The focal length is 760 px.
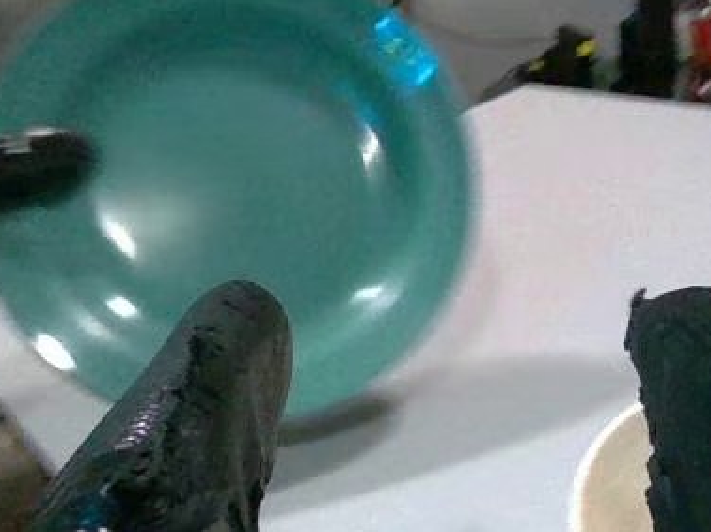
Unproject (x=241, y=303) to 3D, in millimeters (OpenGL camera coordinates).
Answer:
(-14, -5, -92)

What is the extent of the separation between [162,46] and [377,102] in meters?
0.109

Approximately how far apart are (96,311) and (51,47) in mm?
125

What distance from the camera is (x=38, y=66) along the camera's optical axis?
35.9 centimetres

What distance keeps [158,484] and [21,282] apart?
0.312 m

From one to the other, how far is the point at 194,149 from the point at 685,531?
0.333 meters

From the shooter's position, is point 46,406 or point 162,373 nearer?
point 162,373

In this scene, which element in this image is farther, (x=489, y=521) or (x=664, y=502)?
(x=489, y=521)

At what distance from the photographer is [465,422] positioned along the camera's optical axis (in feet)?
1.257

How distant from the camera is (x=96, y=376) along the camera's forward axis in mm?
334

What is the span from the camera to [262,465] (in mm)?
83

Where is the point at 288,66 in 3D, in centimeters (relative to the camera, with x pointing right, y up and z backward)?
(-3.4, 10.1, -38.6)

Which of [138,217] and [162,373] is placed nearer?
[162,373]

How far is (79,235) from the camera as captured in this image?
364 mm

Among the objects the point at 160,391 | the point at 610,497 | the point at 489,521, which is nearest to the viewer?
the point at 160,391

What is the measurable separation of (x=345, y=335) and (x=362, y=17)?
15.7cm

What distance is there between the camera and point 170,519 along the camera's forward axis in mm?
61

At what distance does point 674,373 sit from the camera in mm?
81

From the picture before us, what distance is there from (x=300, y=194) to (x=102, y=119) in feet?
0.334

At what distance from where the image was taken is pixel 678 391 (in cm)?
8.0

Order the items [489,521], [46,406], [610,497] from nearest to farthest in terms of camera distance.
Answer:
[610,497] → [489,521] → [46,406]

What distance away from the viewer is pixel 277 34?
0.382m

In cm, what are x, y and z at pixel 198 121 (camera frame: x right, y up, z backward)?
(-7.8, 7.2, -38.1)
